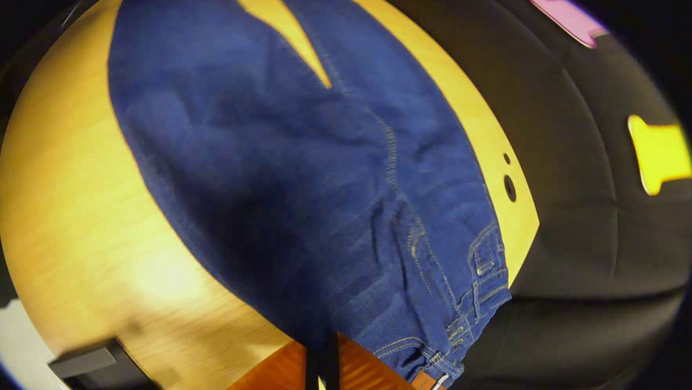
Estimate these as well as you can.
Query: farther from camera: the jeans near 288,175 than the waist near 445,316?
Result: no
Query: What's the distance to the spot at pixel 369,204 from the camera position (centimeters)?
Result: about 17.6 centimeters
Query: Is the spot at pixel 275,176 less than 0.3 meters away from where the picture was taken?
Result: yes
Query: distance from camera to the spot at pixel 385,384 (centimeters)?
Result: about 7.0 centimeters
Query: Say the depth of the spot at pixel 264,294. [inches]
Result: about 4.8 inches
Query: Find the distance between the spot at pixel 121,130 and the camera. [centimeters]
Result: about 10.9 centimeters
